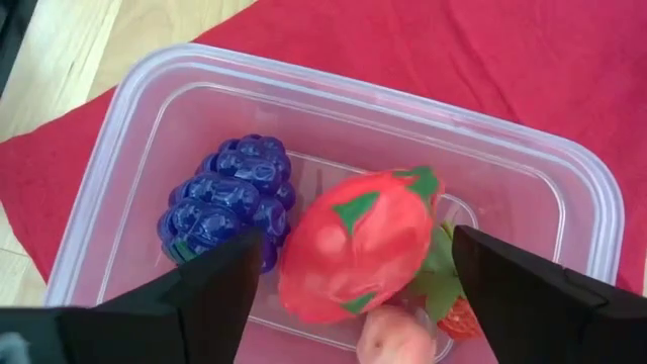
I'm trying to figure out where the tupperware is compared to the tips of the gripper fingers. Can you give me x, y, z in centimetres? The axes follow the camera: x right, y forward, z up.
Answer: -5.7, 1.6, 5.3
